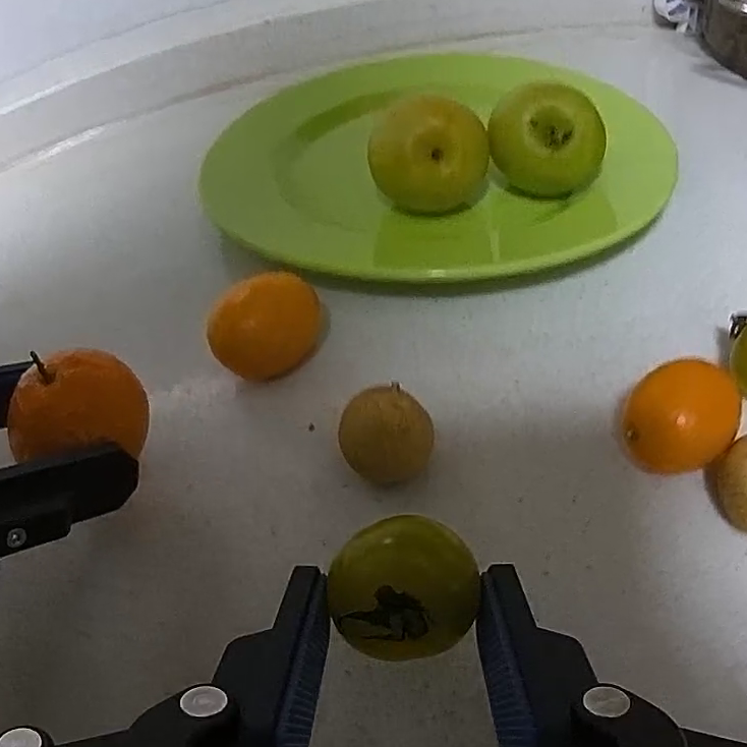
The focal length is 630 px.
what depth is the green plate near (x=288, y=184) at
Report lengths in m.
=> 0.271 m, roughly.
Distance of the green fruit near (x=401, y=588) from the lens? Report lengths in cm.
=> 10.9 cm from the camera.
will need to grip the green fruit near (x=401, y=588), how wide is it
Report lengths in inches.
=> 1.1 in, roughly.
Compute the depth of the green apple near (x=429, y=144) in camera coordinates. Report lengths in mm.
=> It's roughly 219 mm from the lens.
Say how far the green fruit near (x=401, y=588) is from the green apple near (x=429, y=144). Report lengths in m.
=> Straight line: 0.173 m.
